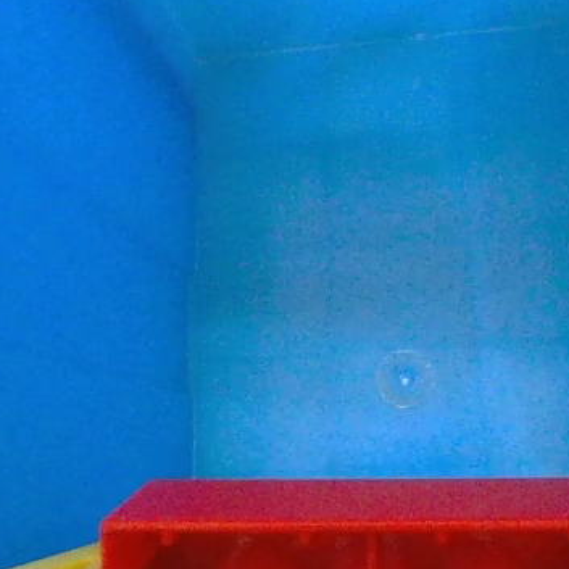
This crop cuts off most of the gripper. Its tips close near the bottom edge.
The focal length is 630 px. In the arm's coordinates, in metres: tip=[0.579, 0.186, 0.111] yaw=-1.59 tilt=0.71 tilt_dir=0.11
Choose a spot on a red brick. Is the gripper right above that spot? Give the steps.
Red brick: pixel (369, 560)
Where the gripper would land: (370, 566)
Error right in the image ≈ 0.003 m
Error up in the image ≈ 0.003 m
Image right, in the arm's axes = (cos(yaw), sin(yaw)) = (cos(-1.59), sin(-1.59)) = (-0.019, -1.000)
Image up, in the arm's axes = (-sin(yaw), cos(yaw)) = (1.000, -0.019)
Move = error right × image right + error up × image up = 0.003 × (-0.019, -1.000) + 0.003 × (1.000, -0.019) = (0.003, -0.003) m
Goal = tip + move = (0.579, 0.186) + (0.003, -0.003) = (0.582, 0.183) m
Length of the move = √(0.003² + (-0.003)²) = 0.004 m
Lined up (within 0.02 m)? 0.004 < 0.02, so yes
